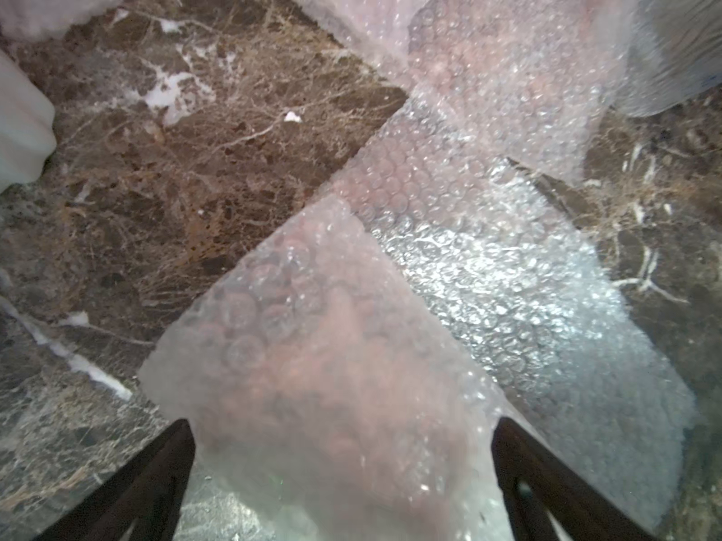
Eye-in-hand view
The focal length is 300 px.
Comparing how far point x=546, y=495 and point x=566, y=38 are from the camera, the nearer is point x=546, y=495.
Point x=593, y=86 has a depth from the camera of 225 mm.
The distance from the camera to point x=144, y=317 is 141 mm.
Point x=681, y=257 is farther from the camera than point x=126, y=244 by 107 mm.
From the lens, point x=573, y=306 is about 214 mm away.
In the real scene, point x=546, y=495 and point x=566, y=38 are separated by 271 mm, point to point.
